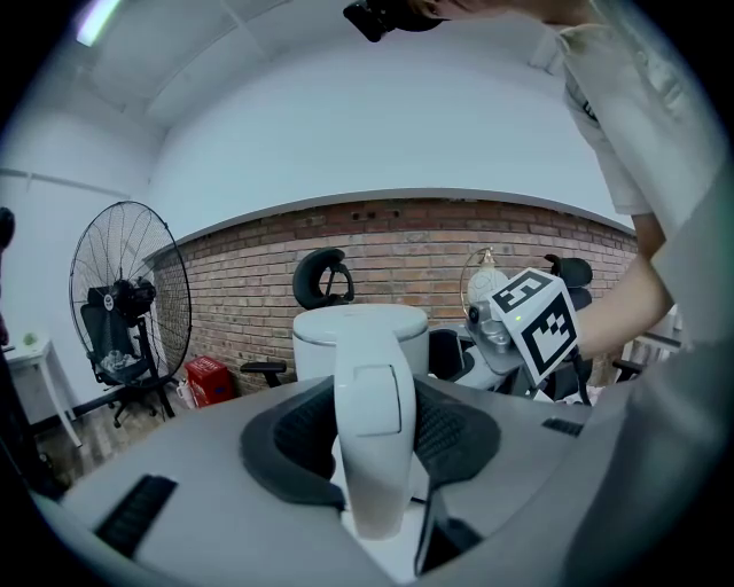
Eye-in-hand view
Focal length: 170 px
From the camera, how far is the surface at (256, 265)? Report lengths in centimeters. 90.7cm.
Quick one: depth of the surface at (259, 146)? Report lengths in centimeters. 70.9cm.
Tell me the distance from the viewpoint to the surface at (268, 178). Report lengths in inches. 28.1in.
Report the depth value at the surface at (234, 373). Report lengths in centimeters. 100.2cm.
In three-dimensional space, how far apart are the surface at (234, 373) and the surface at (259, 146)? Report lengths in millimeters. 1486mm.
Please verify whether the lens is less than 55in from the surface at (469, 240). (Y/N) Y.
